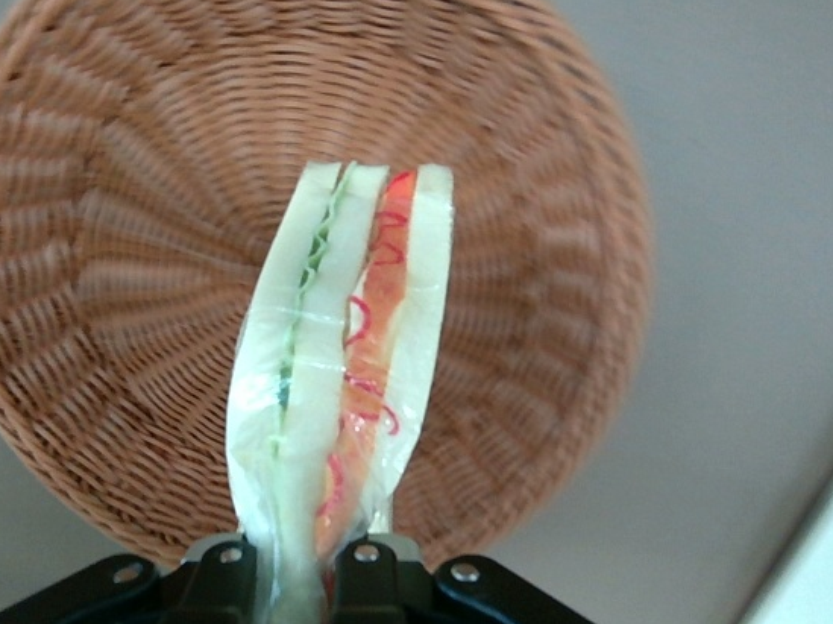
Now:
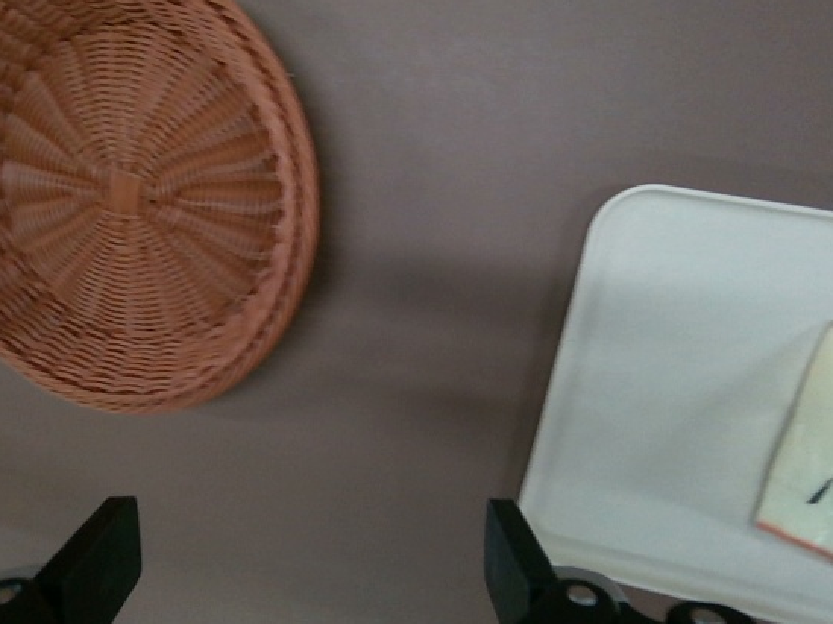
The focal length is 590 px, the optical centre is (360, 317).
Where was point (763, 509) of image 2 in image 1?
out of view
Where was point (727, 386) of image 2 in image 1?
out of view
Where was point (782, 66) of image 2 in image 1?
out of view
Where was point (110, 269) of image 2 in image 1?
hidden
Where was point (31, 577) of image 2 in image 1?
on the gripper
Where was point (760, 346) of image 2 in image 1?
out of view
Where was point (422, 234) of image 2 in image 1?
[679, 388]
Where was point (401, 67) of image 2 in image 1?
[718, 183]
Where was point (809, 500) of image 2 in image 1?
out of view
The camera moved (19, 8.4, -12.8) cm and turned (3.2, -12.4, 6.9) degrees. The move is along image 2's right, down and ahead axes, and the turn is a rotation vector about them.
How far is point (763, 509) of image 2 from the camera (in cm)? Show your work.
Match in image 1: out of view, so can't triangulate
Estimated depth ≈ 38.1 cm
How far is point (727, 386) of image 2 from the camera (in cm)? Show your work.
Match in image 1: out of view, so can't triangulate
Estimated depth ≈ 36.8 cm
